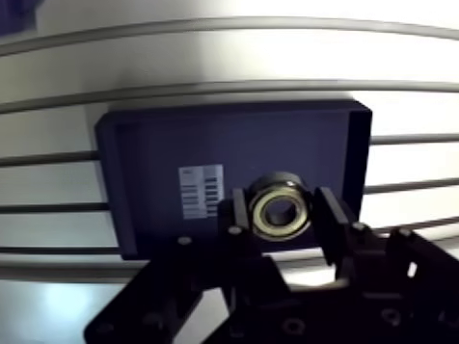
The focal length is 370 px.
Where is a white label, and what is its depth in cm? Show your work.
Pixel: (201, 177)
Endpoints: (181, 193), (223, 190)
Span in the image = √((223 − 181)² + (193 − 190)²) = 42 px
Physical span ≈ 3.6 cm
Depth = focal length × physical span ÷ span in the image = 370 × 3.6 ÷ 42 = 31.7 cm
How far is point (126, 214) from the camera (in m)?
0.294
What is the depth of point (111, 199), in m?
0.284
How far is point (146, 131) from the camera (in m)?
0.288
